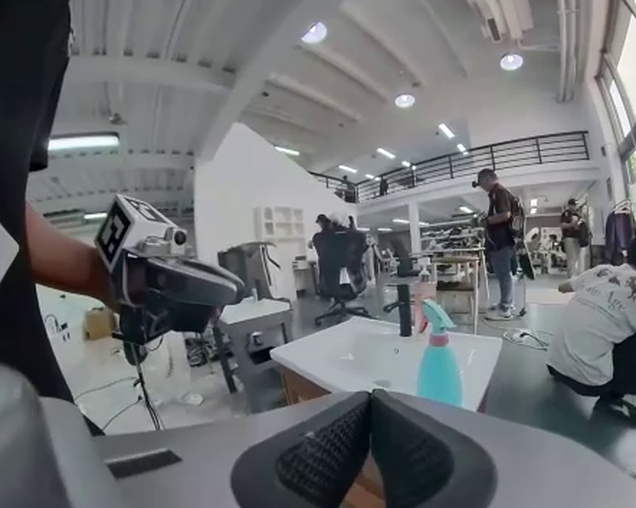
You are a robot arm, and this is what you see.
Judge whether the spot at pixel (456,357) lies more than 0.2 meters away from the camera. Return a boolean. True
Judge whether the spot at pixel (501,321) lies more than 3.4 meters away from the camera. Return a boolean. False
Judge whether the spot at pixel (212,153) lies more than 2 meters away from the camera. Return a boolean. True
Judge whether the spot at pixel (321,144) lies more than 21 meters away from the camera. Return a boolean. False
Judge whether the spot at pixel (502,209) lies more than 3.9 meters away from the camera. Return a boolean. False
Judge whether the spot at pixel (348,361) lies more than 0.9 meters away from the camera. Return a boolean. False
